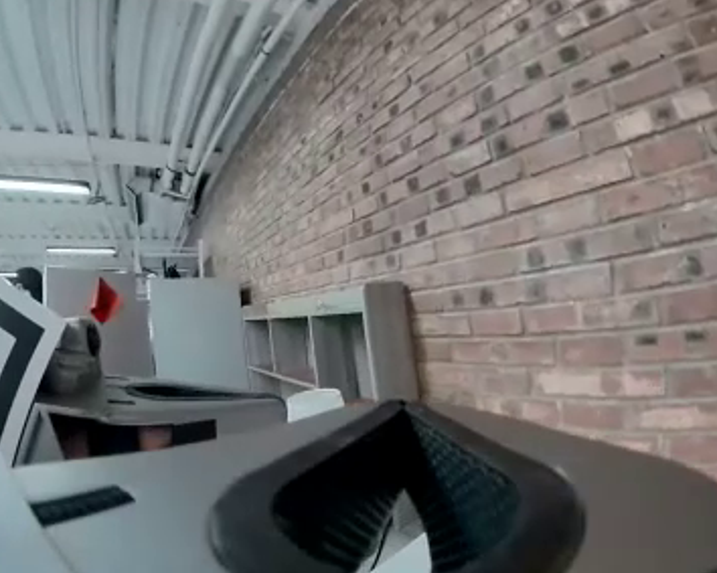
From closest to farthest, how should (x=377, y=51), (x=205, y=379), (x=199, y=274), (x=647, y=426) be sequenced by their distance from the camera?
(x=647, y=426) < (x=377, y=51) < (x=205, y=379) < (x=199, y=274)

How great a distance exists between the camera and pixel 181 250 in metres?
2.738

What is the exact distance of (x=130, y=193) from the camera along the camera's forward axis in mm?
2934

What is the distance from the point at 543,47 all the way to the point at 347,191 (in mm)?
691

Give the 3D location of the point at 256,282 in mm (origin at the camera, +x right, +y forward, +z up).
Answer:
(-579, 1719, 18)

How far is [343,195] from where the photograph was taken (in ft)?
3.247

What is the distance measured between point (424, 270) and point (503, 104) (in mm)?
415

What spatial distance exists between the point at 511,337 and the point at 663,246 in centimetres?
31.6

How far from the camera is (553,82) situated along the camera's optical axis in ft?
1.383

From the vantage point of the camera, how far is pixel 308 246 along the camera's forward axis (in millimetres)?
1194

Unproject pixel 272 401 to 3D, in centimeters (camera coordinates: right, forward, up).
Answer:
(-5.0, 17.2, -6.6)

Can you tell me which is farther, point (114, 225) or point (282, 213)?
point (114, 225)

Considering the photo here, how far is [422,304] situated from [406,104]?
538mm

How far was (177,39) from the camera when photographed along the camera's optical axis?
1433mm

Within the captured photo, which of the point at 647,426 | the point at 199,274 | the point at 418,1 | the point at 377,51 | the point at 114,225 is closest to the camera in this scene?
the point at 647,426

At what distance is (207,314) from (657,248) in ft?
5.913

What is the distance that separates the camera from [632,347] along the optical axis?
372 mm

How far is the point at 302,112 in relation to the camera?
1.231 metres

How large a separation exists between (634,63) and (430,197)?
1.647 feet

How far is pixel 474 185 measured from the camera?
0.590 m

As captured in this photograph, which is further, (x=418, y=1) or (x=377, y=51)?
(x=377, y=51)

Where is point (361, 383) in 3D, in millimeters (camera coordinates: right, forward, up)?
(6, 918, -295)
